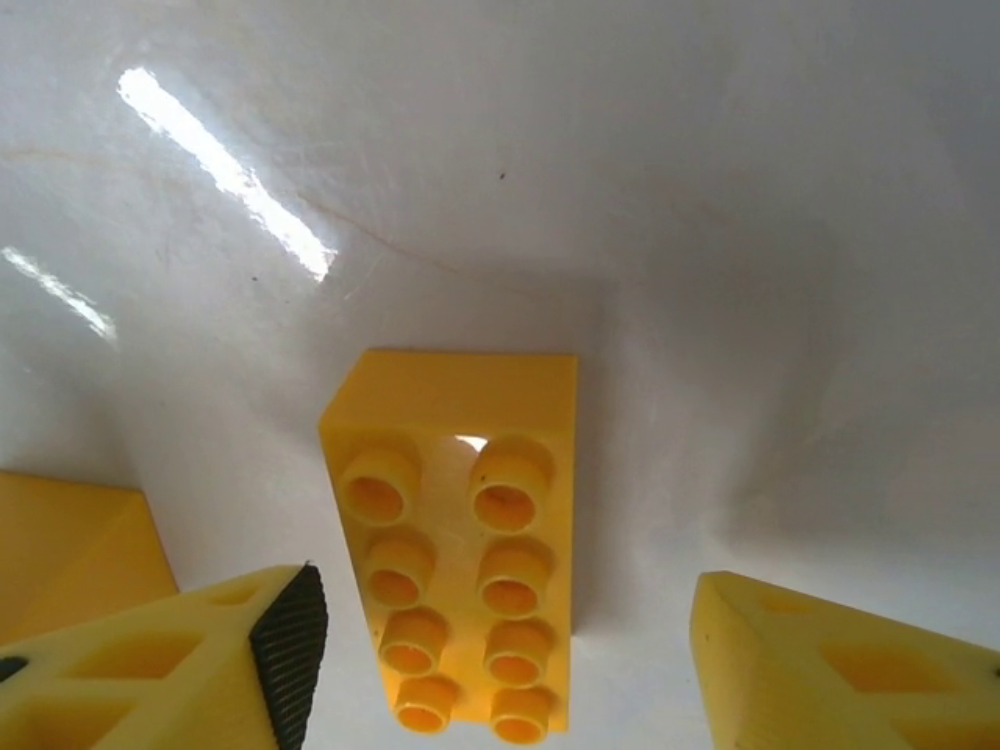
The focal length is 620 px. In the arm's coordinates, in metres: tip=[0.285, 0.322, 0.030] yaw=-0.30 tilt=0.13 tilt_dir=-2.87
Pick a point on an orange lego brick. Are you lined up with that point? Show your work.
Orange lego brick: at (449, 446)
Where the gripper would land: (505, 594)
Error right in the picture ≈ -0.007 m
Error up in the picture ≈ 0.030 m
Picture right, in the arm's axes = (cos(yaw), sin(yaw)) = (cos(-0.30), sin(-0.30)) = (0.955, -0.296)
Picture up, in the arm's axes = (-sin(yaw), cos(yaw)) = (0.296, 0.955)
Move = error right × picture right + error up × picture up = -0.007 × (0.955, -0.296) + 0.030 × (0.296, 0.955) = (0.002, 0.031) m
Target = tip + move = (0.285, 0.322) + (0.002, 0.031) = (0.287, 0.353) m
Distance to move = √(0.002² + 0.031²) = 0.031 m
Lined up (within 0.02 m)? 0.031 ≥ 0.02, so no
